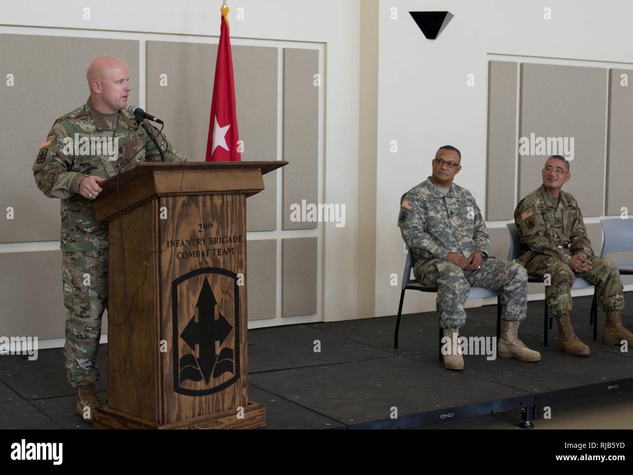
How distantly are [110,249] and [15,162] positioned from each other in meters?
1.73

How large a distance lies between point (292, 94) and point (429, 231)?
144 centimetres

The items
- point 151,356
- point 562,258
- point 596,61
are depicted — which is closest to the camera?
point 151,356

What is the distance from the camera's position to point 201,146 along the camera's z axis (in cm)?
529

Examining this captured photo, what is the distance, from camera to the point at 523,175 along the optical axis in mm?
6587

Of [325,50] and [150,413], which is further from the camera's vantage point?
[325,50]

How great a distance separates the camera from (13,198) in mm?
4757

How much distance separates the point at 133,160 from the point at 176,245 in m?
0.66

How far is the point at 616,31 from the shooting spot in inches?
273

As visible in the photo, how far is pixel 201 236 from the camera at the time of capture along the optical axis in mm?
3151

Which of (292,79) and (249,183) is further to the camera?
(292,79)

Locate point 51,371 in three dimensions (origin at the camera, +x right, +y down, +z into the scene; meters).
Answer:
(-1.43, 0.73, 4.40)

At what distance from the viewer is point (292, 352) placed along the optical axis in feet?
16.2

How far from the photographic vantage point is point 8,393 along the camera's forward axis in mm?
3969

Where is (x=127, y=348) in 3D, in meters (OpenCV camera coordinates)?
(-0.76, 0.45, 3.27)

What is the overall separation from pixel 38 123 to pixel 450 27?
3031 mm

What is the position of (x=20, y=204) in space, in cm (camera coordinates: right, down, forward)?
(-174, -19, 477)

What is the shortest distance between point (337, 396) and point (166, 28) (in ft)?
8.47

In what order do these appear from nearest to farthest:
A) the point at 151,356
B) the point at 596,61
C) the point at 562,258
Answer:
the point at 151,356 → the point at 562,258 → the point at 596,61

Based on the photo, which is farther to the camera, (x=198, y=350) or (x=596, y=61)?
(x=596, y=61)

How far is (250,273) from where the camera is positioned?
557 cm

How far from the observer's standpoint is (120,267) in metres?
3.29

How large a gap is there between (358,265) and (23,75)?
2621 mm
